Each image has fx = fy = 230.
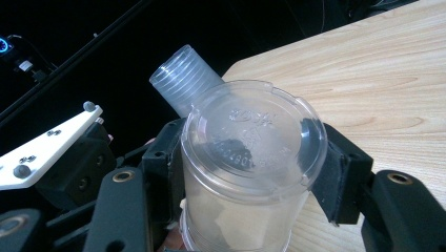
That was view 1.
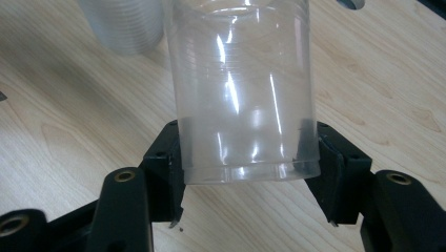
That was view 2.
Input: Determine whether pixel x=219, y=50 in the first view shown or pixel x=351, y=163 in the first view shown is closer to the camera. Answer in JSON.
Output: {"result": "pixel x=351, y=163 in the first view shown"}
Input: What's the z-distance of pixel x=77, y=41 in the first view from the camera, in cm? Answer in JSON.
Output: {"result_cm": 99.3}
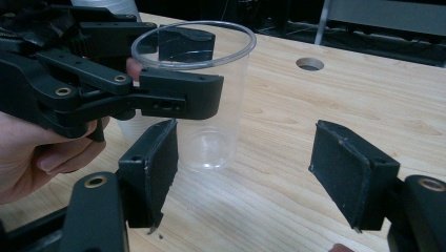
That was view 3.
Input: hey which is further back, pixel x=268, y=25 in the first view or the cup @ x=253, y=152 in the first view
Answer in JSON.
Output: {"result": "pixel x=268, y=25 in the first view"}
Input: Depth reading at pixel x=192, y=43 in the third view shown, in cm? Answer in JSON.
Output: {"result_cm": 16.4}
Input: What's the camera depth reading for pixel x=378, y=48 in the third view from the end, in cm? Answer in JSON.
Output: {"result_cm": 33.2}
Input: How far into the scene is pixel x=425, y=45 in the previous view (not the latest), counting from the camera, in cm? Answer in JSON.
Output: {"result_cm": 31.7}
